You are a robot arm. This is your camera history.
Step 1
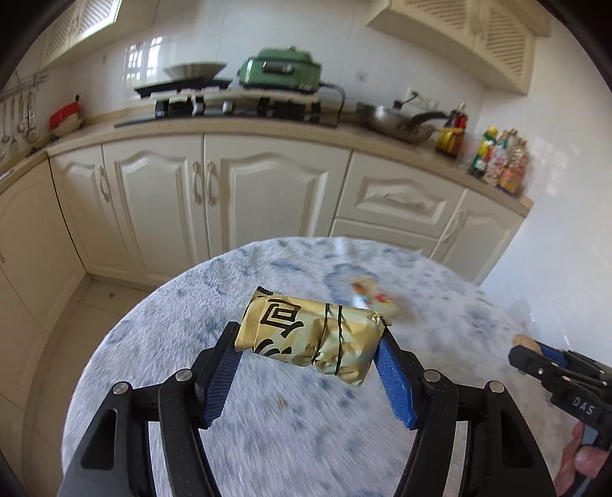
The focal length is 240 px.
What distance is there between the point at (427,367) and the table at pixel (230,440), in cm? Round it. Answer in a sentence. It's about 16 centimeters.
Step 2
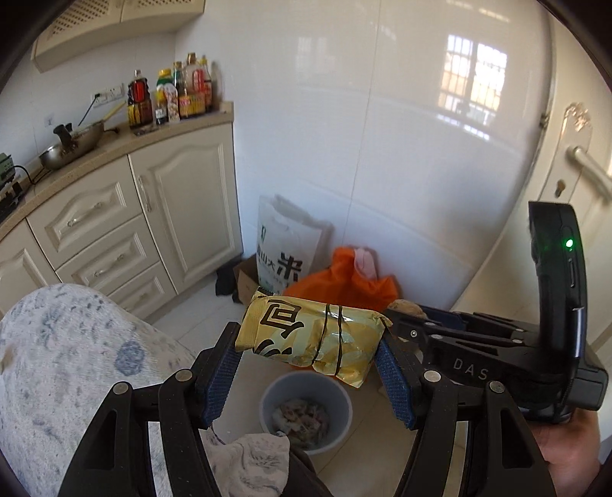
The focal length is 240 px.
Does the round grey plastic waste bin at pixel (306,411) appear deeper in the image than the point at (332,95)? yes
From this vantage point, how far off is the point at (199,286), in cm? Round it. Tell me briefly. Around 112 centimeters.
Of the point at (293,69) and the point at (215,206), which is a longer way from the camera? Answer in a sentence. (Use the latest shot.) The point at (215,206) is the more distant one.
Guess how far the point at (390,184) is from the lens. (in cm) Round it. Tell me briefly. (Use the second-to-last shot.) Estimated at 56 centimeters.
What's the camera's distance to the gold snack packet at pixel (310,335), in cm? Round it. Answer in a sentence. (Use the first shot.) I'd say 10 centimeters.
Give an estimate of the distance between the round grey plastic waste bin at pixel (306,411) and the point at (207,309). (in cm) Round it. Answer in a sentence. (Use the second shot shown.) They're about 65 centimeters apart.
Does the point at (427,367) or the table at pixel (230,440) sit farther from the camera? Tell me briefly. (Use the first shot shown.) Farther: the point at (427,367)
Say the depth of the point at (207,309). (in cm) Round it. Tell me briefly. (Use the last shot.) Estimated at 105 centimeters.
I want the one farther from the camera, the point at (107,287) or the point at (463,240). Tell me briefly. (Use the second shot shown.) Looks like the point at (107,287).
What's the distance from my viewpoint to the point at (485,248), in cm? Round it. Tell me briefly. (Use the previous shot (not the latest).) 70 centimeters or so.
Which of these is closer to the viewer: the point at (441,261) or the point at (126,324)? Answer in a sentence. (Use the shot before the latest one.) The point at (126,324) is in front.
